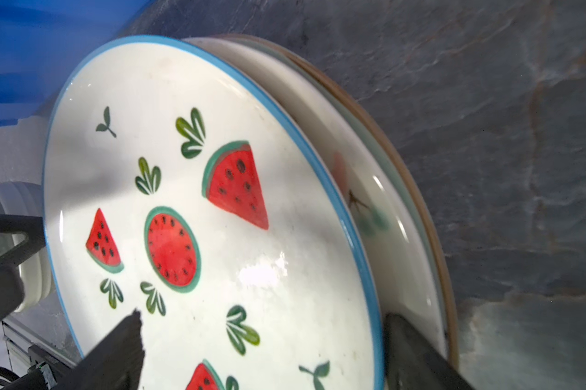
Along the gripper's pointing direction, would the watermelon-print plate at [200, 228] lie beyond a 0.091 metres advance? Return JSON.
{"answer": false}
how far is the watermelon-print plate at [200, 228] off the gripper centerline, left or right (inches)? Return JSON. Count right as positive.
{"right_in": -1.1}
